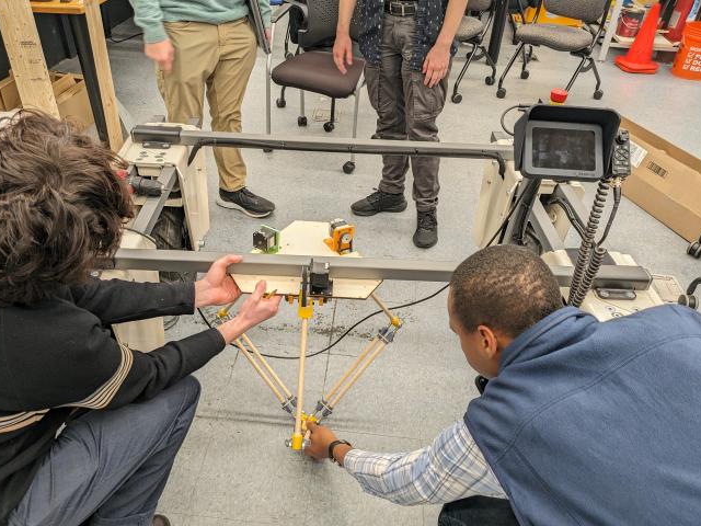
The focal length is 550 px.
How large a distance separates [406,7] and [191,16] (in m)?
0.83

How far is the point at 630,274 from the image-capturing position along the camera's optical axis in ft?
4.59

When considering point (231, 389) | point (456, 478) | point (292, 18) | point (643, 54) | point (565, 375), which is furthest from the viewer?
point (643, 54)

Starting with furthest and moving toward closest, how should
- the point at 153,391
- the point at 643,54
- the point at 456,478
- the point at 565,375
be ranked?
the point at 643,54 > the point at 153,391 > the point at 456,478 > the point at 565,375

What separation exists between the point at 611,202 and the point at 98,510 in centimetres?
276

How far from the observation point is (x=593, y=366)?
2.59 ft

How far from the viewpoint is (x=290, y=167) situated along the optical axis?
3.10 m

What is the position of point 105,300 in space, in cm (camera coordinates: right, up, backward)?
(-55, -8, -124)

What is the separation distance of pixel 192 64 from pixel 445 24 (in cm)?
99

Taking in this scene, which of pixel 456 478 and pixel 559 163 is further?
pixel 559 163

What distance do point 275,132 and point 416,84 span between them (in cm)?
145

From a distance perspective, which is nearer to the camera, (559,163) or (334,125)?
(559,163)

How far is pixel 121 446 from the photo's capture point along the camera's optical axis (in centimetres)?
113

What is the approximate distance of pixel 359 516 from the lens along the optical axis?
5.02ft

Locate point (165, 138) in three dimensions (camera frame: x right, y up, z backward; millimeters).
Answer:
(-632, 425, -1893)

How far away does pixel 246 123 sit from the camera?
3560 millimetres

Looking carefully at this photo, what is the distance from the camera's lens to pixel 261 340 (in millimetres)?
2044

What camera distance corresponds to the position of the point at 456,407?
1.85 meters

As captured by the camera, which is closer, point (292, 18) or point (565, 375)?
point (565, 375)

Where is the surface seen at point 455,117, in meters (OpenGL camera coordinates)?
(0.72, 1.00, -3.82)

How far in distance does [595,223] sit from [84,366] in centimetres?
105

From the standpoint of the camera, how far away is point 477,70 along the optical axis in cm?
459

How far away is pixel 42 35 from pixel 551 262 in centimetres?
372
